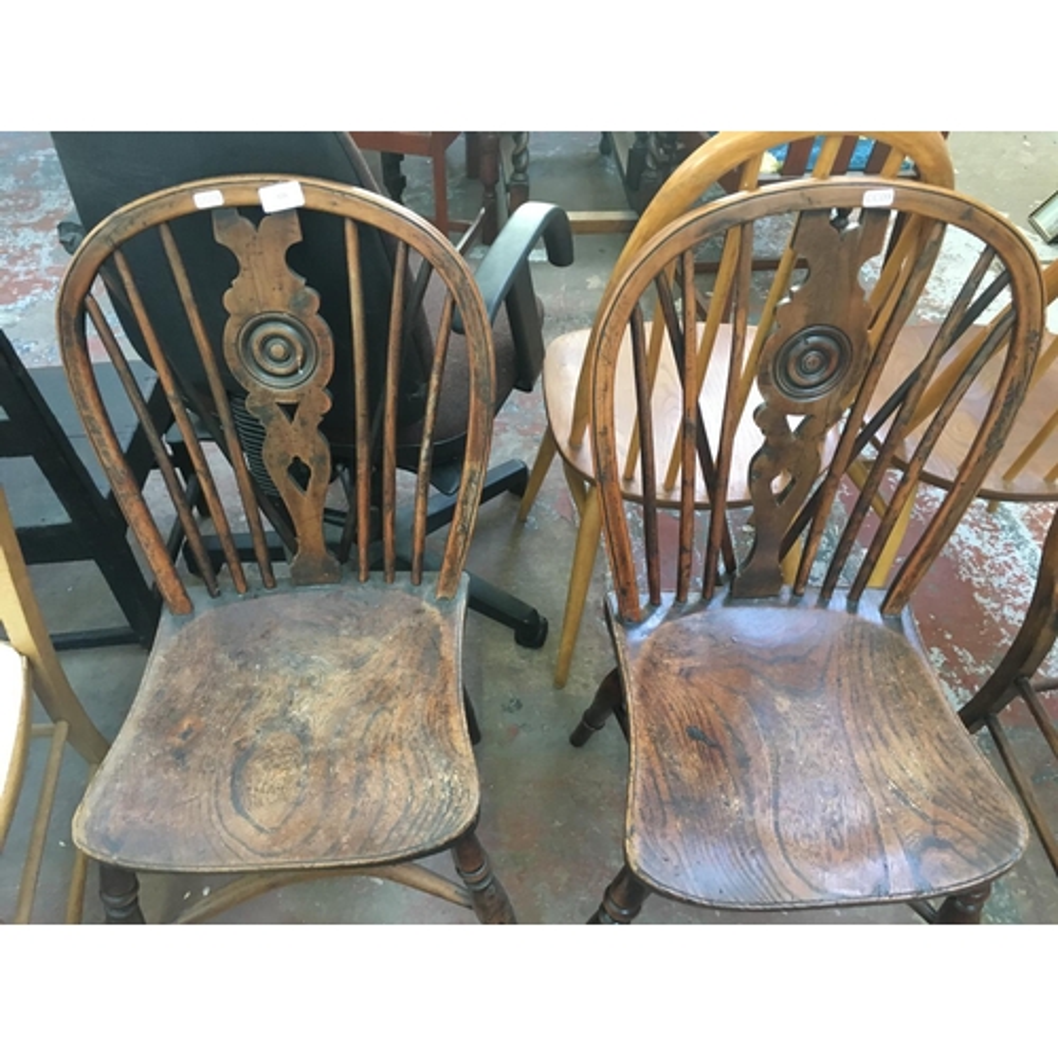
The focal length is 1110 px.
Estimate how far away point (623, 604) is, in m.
1.331
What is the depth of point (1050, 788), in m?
1.676
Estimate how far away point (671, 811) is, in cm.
117.1
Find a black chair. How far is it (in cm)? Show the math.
Position in the image: (318, 263)
Opposite edges: (56, 132), (525, 466)
Apparent span = √((525 - 56)² + (466 - 132)²) = 576 px
True span ≈ 65.7 cm
Depth = focal length × true span / apparent span = 1110 × 65.7 / 576 = 126.6 cm
